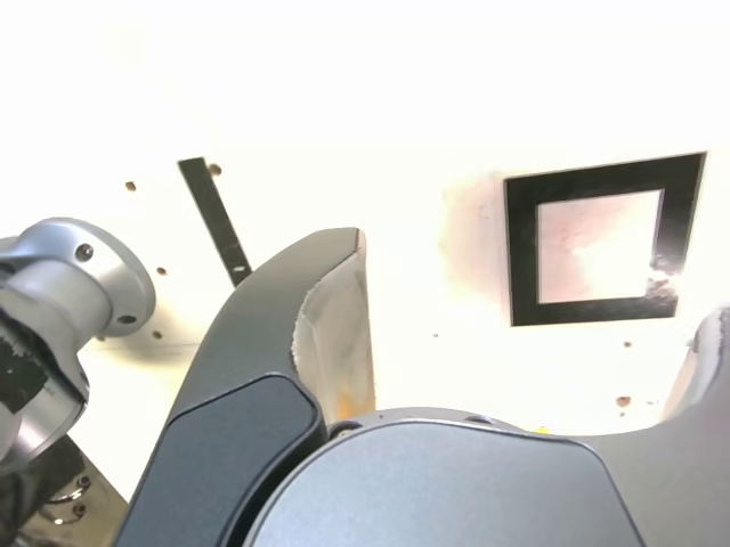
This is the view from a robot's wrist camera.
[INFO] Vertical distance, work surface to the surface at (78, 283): 0.030 m
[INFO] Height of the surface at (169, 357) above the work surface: 0.000 m
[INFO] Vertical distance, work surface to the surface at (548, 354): 0.000 m
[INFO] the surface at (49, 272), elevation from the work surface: 0.034 m
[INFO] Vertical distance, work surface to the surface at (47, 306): 0.058 m
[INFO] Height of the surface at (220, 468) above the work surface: 0.212 m
